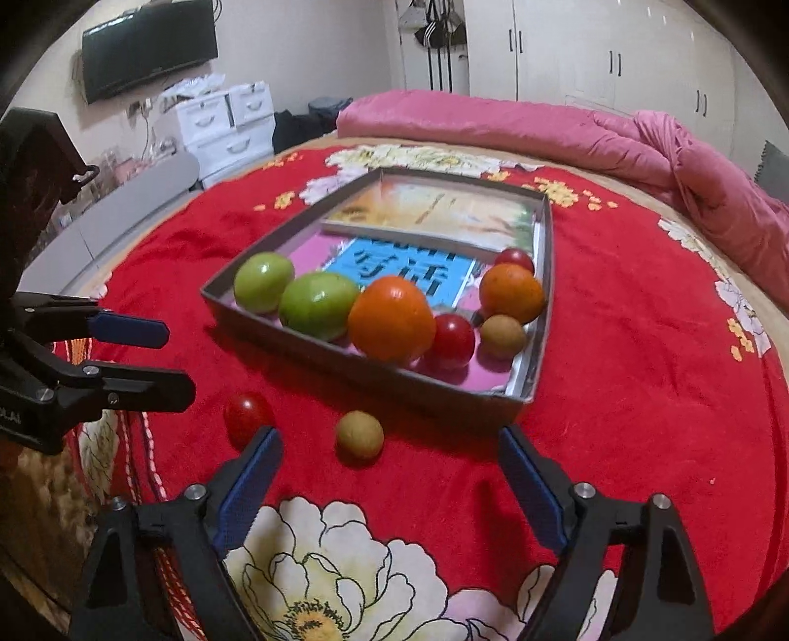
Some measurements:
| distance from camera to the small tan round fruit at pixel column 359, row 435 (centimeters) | 14 |
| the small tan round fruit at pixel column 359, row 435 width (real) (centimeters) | 2 |
